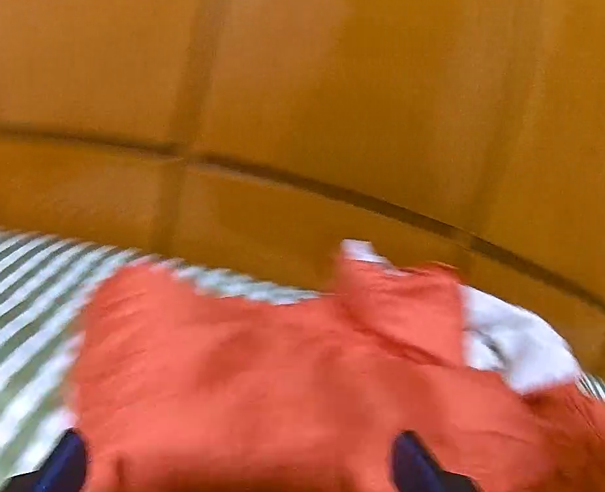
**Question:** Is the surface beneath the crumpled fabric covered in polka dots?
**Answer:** No, the surface beneath the crumpled fabric is striped.

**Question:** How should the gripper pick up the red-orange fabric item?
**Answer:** It should pinch a raised fold of the fabric gently and lift it slowly.

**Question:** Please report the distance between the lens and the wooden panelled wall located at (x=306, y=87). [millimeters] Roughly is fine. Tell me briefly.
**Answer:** Around 424 millimetres.

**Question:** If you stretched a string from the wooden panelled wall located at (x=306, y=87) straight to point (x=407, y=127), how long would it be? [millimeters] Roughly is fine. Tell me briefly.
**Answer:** I get 122 millimetres.

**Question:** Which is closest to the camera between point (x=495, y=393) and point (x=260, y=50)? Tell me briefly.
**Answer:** Point (x=495, y=393) is closer to the camera.

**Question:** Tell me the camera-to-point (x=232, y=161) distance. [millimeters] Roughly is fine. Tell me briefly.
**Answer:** Around 445 millimetres.

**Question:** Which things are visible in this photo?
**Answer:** Crumpled fabric items, a striped surface, a brown panelled surface and gripper tips.

